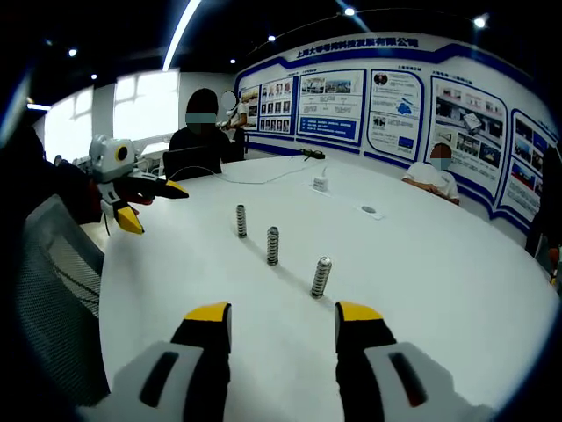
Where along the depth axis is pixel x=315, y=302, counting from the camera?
20.5 cm

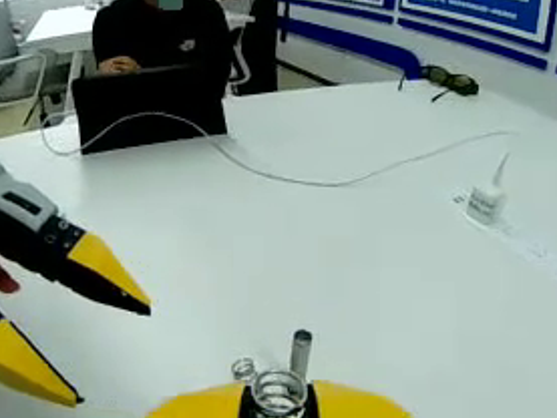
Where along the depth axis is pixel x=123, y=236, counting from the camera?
41.2 cm

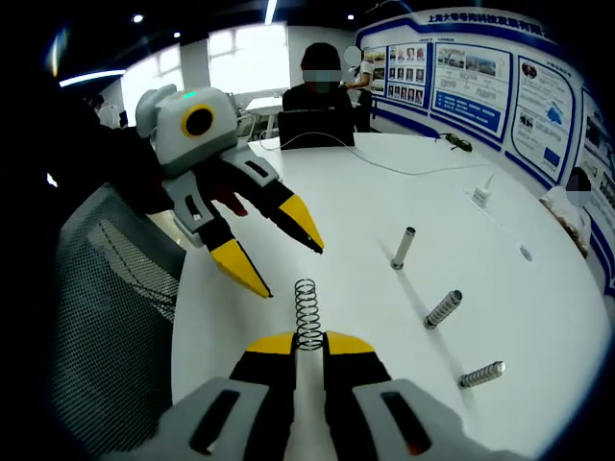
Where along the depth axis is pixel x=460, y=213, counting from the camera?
31.7 cm

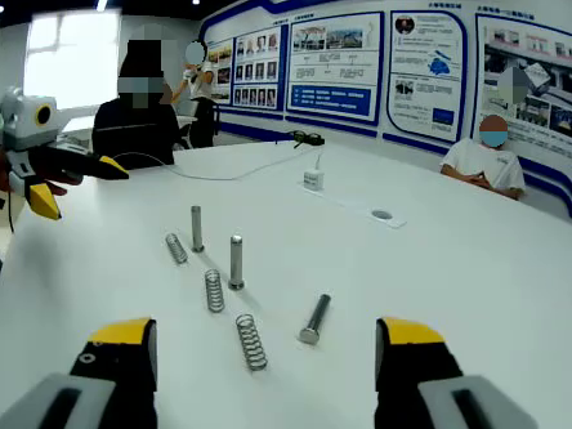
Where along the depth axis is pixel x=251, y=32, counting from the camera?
308.1 cm

